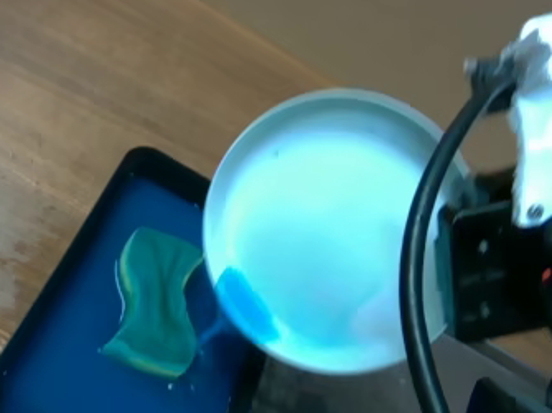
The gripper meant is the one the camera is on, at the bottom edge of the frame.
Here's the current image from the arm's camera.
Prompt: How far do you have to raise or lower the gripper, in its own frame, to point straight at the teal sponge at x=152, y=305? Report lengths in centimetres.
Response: Down: 18.0 centimetres.

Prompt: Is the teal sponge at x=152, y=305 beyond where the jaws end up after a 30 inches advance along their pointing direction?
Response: No.

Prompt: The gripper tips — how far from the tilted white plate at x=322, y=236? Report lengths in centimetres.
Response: 24.7 centimetres.

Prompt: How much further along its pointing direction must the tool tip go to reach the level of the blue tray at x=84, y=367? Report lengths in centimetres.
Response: 25.2 centimetres.

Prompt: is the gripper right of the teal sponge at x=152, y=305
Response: Yes.

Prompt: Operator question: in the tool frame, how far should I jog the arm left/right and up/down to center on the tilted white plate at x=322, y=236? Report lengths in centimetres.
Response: Right: 7.5 centimetres, then down: 8.2 centimetres.

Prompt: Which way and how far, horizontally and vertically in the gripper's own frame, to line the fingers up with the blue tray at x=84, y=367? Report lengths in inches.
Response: Left: 3.5 inches, then down: 8.4 inches.

